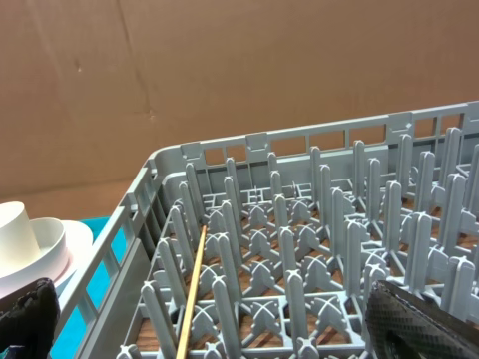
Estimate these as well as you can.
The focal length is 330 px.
Q: The thin wooden stick at (186, 330): lateral and vertical shift needed to align the TCP?
A: Go 2.1 centimeters to the left and 15.7 centimeters down.
Q: Going 20 centimeters along the direction the fingers point: short of the thin wooden stick at (186, 330) still? True or false?
A: False
Q: How far to the left or right of where the gripper is pointing is the grey dish rack at (414, 204)?
A: About 24.1 centimeters to the right, I think.
